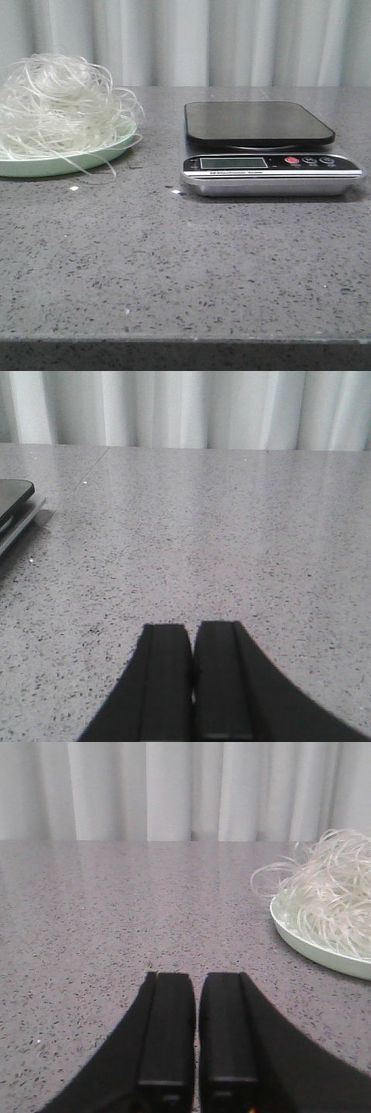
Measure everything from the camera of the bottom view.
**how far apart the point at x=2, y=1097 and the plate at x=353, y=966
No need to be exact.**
about 232 mm

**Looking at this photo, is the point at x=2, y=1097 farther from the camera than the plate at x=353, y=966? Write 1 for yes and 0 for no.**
0

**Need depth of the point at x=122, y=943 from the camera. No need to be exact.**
about 340 mm

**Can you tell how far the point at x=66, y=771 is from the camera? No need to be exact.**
about 679 mm

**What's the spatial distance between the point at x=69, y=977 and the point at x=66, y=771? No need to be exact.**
about 516 mm

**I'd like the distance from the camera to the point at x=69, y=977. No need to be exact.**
about 292 mm

